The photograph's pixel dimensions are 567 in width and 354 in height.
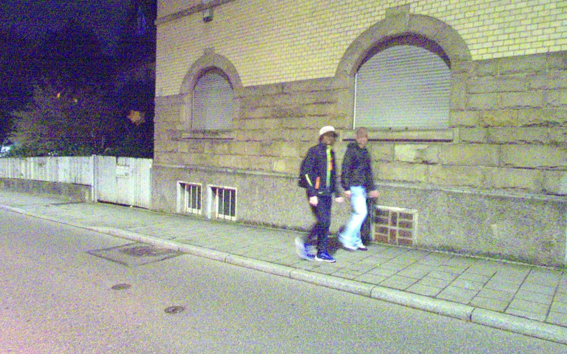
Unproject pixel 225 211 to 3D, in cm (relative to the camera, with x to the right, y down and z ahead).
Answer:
(-137, 79, 942)

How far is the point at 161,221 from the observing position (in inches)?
362

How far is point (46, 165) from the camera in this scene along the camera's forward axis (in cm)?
1555

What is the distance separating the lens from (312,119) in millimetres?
7431

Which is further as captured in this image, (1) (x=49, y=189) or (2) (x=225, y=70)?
(1) (x=49, y=189)

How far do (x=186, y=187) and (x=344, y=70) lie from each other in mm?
5136

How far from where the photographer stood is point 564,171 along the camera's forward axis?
509cm

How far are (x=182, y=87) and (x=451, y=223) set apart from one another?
22.7 ft

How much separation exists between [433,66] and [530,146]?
181cm

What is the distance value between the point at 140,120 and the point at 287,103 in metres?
22.1

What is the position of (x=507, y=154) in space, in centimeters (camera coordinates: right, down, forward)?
(300, -30, 549)

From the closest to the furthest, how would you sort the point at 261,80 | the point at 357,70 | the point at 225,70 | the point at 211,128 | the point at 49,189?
the point at 357,70, the point at 261,80, the point at 225,70, the point at 211,128, the point at 49,189

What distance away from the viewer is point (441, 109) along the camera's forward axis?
618cm

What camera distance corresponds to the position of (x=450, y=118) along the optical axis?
613 centimetres

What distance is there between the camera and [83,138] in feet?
55.4

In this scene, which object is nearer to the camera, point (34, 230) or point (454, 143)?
point (454, 143)

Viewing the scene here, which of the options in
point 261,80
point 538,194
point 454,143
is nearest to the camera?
point 538,194

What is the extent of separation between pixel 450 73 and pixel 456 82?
369 millimetres

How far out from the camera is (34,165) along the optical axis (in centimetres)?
1637

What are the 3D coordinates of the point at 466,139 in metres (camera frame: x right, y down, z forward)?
(2.59, -0.53, 5.78)

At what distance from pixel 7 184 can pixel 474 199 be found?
20.1 m

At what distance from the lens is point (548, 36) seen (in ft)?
16.8

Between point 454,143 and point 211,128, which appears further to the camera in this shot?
point 211,128
